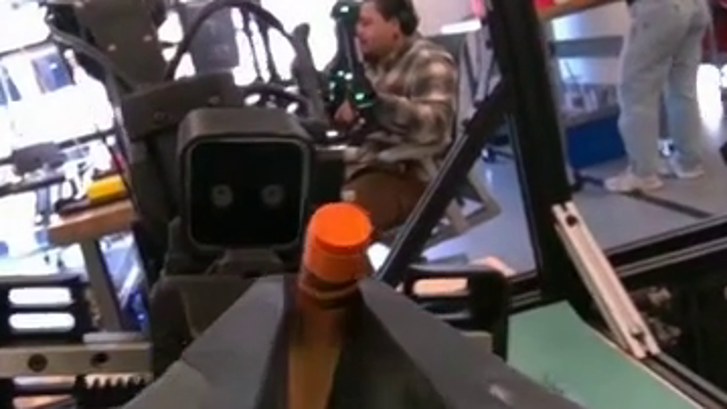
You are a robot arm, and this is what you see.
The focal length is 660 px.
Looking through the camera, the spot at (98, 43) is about 0.374 m away.
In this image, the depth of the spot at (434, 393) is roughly 0.070 m.
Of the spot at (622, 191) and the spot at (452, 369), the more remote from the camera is the spot at (622, 191).
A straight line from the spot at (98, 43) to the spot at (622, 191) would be 3.428 m long.
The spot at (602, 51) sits 3.694 m from the camera.
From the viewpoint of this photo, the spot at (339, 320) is 0.103 m away.
